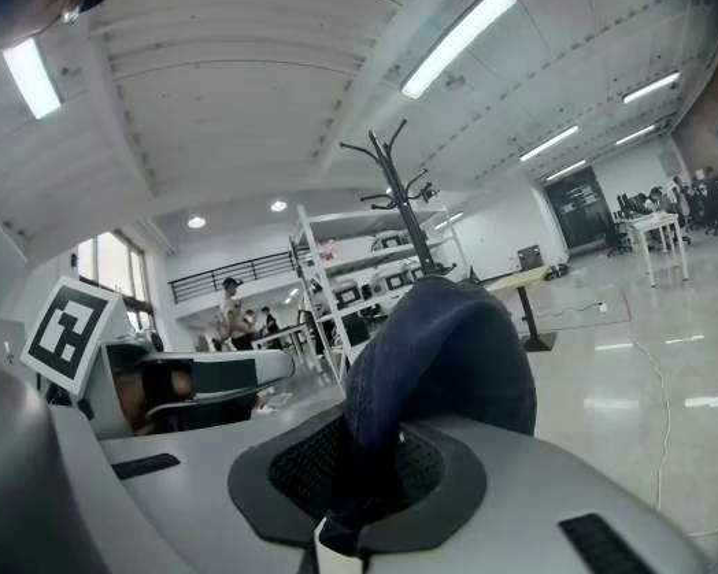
| the spot at (278, 118) depth estimate | 1.6 m |
| lens-to-spot at (554, 303) distance | 2.5 m |
| estimated depth of the spot at (195, 163) | 1.6 m |
| nearer to lens (the spot at (522, 263) / the spot at (262, 237)) | the spot at (522, 263) |
| camera range to the spot at (447, 158) | 3.2 m |
| the spot at (259, 191) range from camera | 2.1 m |
| direct distance the spot at (278, 118)–the spot at (522, 263) | 5.8 m |
